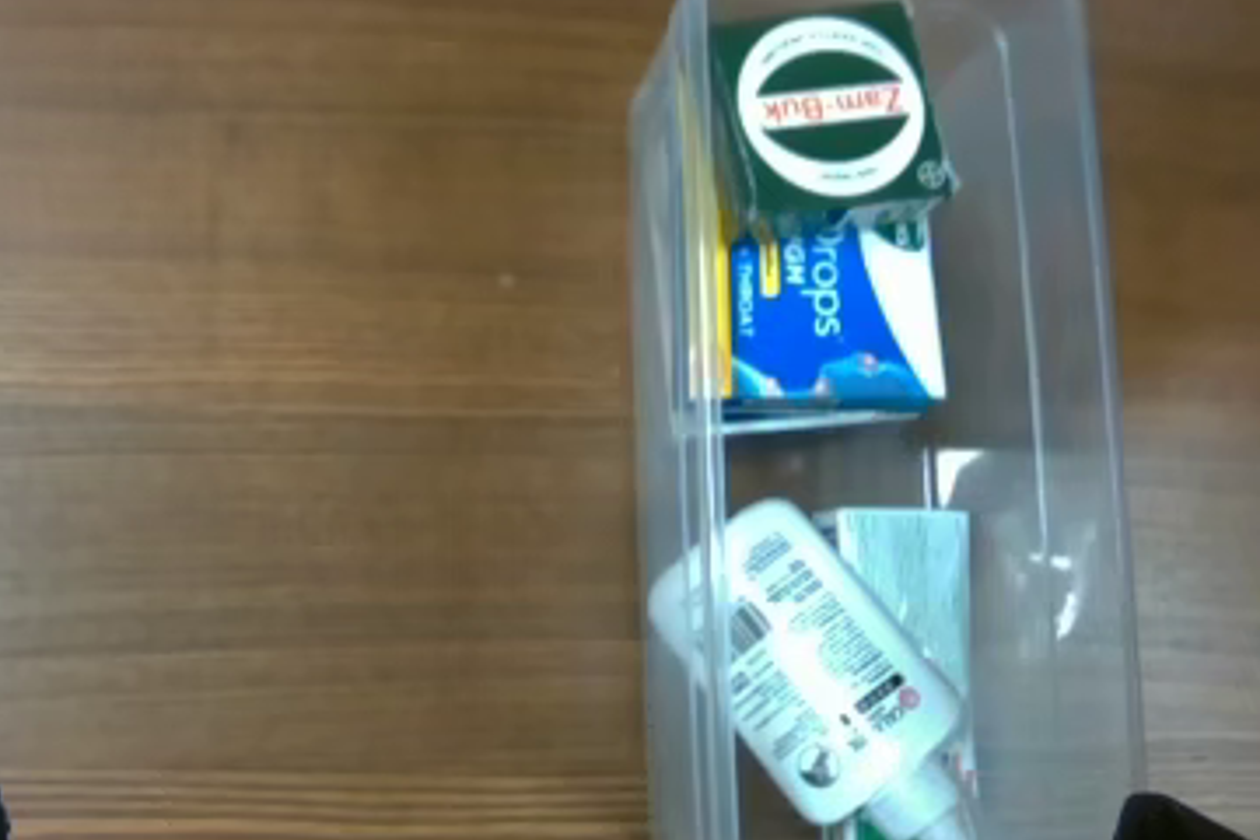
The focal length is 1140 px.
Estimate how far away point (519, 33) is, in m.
0.421
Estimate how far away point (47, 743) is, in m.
0.362
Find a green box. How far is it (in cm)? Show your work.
Pixel: (831, 145)
Edges: (717, 140), (932, 112)
Size in pixels = √((932 − 717)² + (140 − 112)²) = 217 px
Physical size ≈ 6.4 cm
Distance from the camera = focal length × physical size / size in pixels = 1140 × 6.4 / 217 = 33.6 cm
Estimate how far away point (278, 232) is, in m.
0.395
